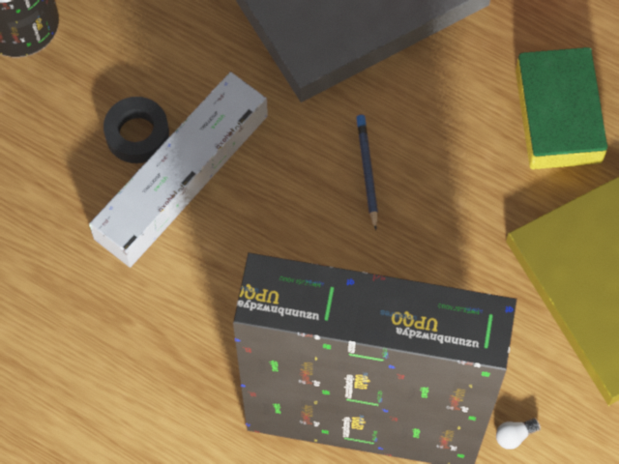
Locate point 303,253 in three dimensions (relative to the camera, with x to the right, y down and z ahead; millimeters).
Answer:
(-5, 19, 1537)

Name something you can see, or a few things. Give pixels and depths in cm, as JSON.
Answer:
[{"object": "sponge", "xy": [561, 107], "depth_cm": 155.2}, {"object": "box", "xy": [179, 169], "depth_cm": 152.6}]

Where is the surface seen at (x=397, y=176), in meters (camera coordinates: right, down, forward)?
(0.078, -0.049, 1.564)

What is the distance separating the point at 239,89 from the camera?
1554 mm

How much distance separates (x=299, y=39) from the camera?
1580mm

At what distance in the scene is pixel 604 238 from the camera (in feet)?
4.982

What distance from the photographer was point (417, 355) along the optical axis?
121.1 cm

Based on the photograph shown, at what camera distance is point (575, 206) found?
5.018 ft

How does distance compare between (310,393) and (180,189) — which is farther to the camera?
(180,189)

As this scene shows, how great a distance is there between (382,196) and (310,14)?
0.179 meters

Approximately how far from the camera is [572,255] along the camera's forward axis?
4.962ft

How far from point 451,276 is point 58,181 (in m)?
0.355

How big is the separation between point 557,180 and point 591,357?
17.2cm

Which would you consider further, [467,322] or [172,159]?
[172,159]

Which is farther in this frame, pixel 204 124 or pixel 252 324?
pixel 204 124

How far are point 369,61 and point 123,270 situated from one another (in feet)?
0.954

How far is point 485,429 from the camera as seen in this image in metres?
1.347

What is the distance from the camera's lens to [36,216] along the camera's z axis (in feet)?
5.088
